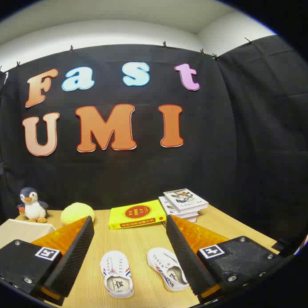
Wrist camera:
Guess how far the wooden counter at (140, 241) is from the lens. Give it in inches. It's roughly 18.9 inches from the lens.
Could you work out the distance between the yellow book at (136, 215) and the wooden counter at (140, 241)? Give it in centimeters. About 15.5 centimeters apart.
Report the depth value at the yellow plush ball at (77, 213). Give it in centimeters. Roughly 51.3 centimeters.
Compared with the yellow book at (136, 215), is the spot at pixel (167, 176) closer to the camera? No.
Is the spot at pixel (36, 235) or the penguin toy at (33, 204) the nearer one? The spot at pixel (36, 235), by the look of it.
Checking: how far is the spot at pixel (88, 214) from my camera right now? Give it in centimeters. Estimated at 54.7 centimeters.
